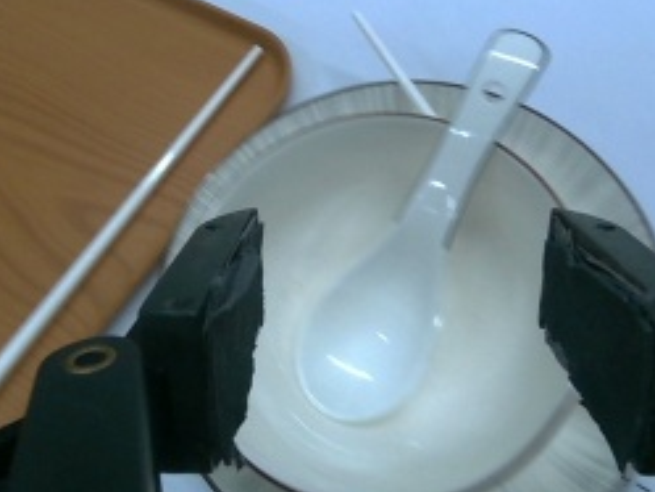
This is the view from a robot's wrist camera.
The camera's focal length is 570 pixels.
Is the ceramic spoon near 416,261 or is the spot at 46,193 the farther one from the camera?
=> the spot at 46,193
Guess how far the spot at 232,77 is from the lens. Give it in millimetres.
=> about 280mm
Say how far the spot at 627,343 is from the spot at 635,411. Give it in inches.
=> about 0.3in
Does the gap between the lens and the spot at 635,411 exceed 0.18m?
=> no
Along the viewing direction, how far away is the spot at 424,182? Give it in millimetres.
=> about 177mm
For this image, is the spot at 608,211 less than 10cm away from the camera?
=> no
